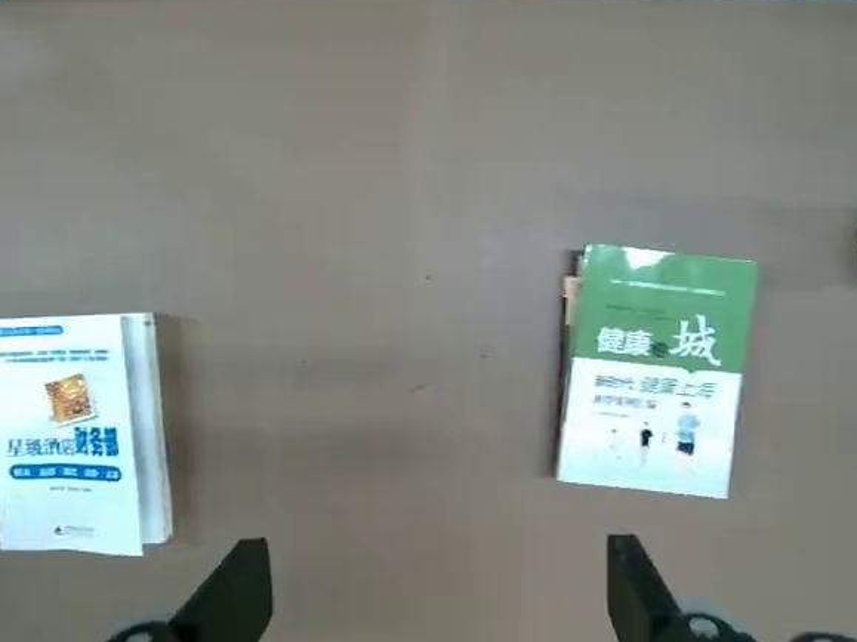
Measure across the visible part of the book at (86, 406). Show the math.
Actual size ≈ 23.7 cm
Edge pixels: (86, 315), (86, 551)
Size in pixels = 551 - 315 = 236 px
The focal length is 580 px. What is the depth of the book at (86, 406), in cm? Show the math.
Distance from the camera = focal length × actual size / size in pixels = 580 × 23.7 / 236 = 58.2 cm
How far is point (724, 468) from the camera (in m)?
0.580
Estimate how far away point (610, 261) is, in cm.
56.5
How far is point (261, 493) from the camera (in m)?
0.609
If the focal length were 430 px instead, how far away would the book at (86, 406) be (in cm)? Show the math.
Distance from the camera = focal length × actual size / size in pixels = 430 × 23.7 / 236 = 43.2 cm
